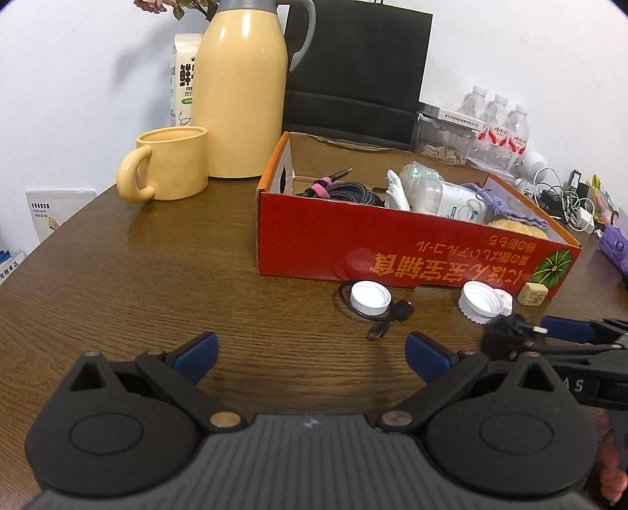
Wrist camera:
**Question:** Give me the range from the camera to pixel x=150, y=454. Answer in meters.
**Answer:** The depth is 0.042 meters.

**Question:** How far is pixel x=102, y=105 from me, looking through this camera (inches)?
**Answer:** Depth: 21.5 inches.

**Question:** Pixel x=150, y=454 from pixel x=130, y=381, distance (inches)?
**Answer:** Just about 1.8 inches.

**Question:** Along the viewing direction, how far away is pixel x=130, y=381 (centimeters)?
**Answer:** It's roughly 7.8 centimeters from the lens.

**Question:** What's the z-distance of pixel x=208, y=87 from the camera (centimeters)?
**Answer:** Its depth is about 32.2 centimeters.

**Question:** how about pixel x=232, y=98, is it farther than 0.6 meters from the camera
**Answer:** no

